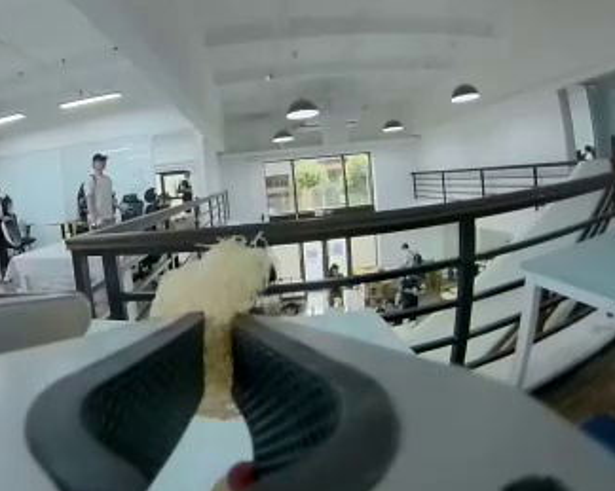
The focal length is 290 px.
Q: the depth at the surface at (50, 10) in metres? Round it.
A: 1.6m
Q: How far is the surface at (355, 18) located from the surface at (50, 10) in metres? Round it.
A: 4.3m
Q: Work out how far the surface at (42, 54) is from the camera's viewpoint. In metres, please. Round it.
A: 2.3m
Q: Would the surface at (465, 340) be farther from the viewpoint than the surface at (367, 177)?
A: no
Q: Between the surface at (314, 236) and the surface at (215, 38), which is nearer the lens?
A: the surface at (314, 236)
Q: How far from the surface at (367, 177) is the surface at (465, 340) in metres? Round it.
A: 5.6m
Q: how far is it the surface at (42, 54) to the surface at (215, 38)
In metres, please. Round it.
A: 2.6m
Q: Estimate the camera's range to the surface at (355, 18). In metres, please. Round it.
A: 3.7m
